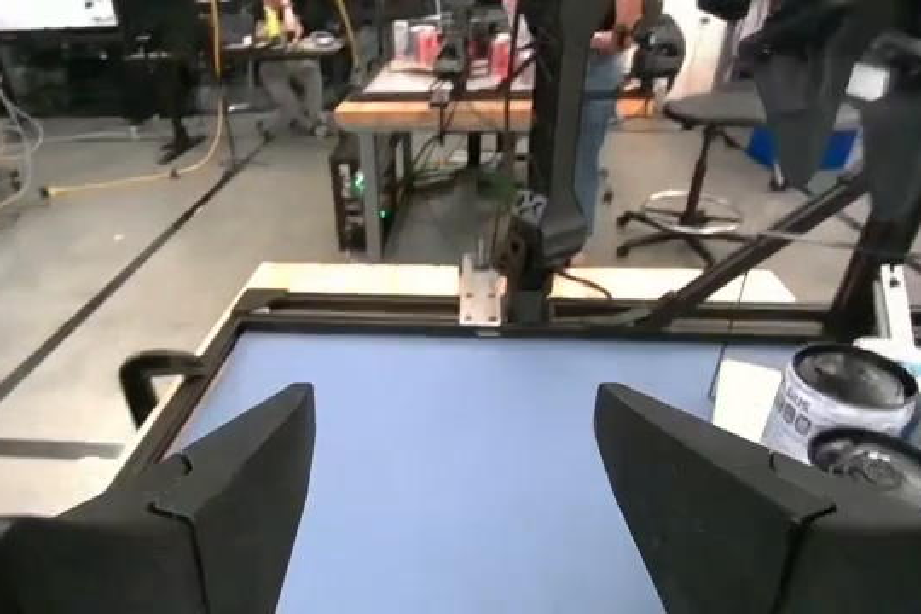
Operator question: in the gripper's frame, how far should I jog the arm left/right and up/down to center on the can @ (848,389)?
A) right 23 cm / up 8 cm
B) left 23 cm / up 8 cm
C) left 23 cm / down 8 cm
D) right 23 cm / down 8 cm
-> D)
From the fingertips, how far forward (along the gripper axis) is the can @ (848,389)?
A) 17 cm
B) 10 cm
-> A)
